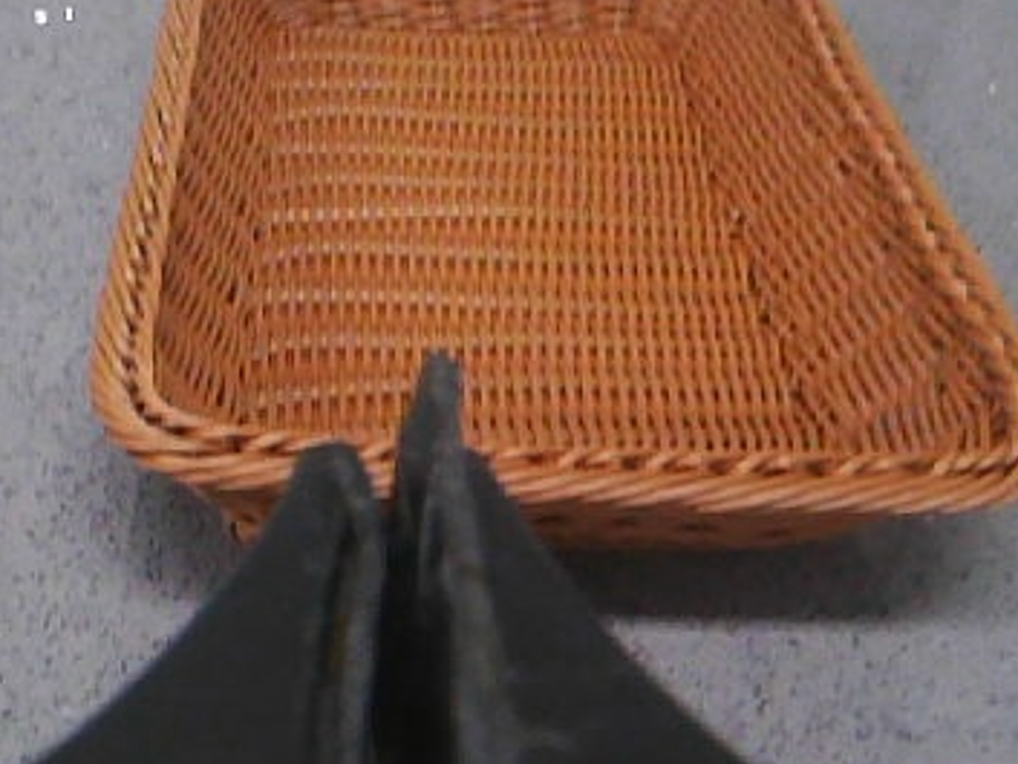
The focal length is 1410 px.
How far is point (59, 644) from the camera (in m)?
0.361
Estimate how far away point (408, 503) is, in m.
0.110
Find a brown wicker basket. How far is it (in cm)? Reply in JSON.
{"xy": [560, 134], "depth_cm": 54.4}
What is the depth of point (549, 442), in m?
0.404
